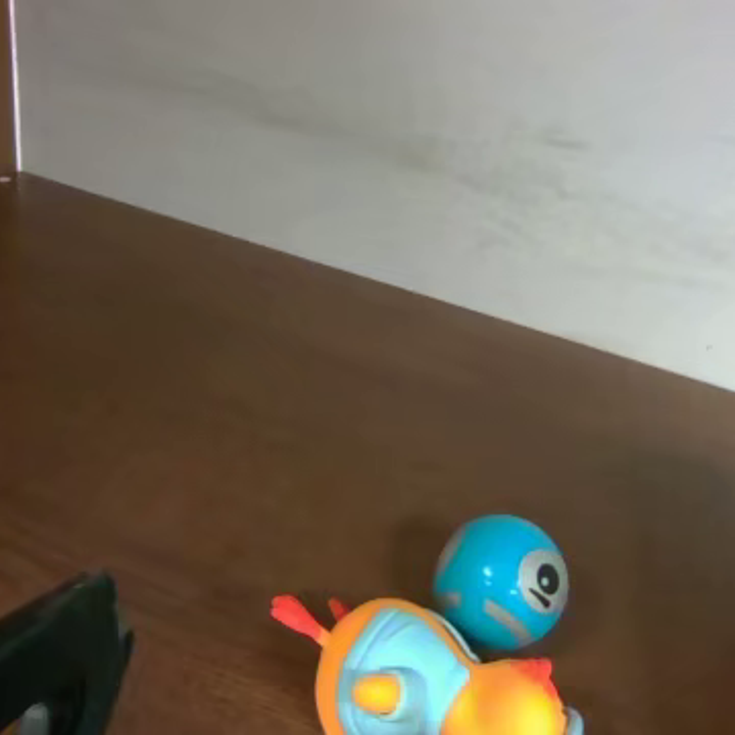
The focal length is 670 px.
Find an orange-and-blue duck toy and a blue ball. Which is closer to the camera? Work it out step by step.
Orange-and-blue duck toy: at (407, 684), depth: about 22.0 cm
Blue ball: at (501, 570), depth: about 27.1 cm
Depths: 22.0 < 27.1
Closer: orange-and-blue duck toy
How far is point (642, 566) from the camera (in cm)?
37.3
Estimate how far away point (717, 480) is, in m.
0.469
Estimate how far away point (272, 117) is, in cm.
60.4
